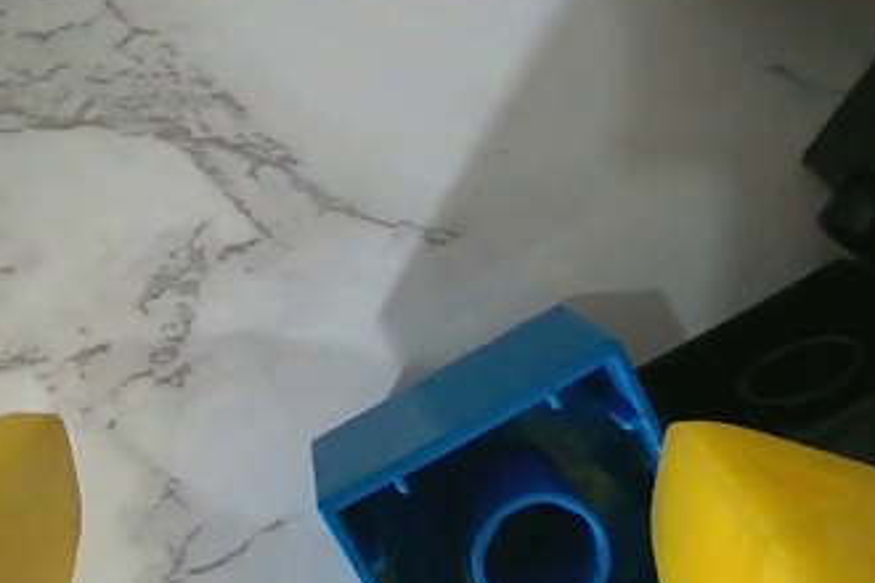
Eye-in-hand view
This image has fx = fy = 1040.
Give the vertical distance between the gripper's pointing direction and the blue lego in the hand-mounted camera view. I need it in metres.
down by 0.005

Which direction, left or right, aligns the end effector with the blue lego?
right

